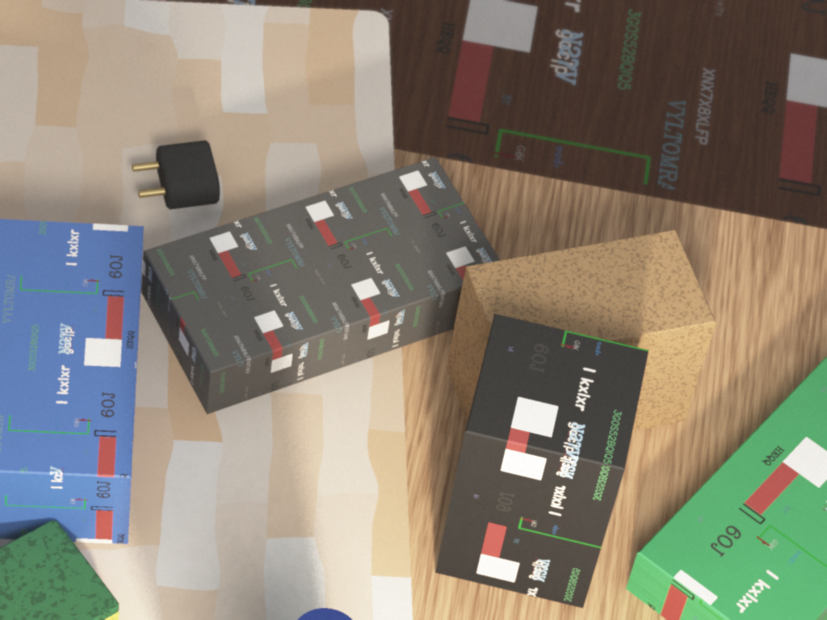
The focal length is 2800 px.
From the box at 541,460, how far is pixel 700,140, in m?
That's roughly 1.39 metres.
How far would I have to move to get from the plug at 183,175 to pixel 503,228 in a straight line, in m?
Just about 0.18 metres.
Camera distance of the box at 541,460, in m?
Somewhere near 1.34 metres.
